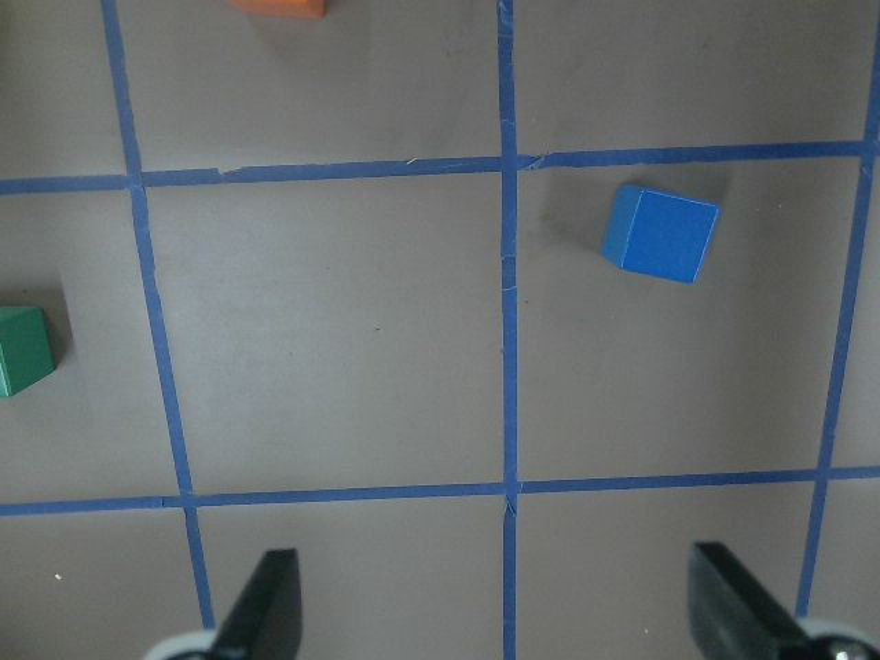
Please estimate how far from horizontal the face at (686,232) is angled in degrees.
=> Approximately 1°.
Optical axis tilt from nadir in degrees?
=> Approximately 16°.
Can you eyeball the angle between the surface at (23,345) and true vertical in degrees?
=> Approximately 0°.
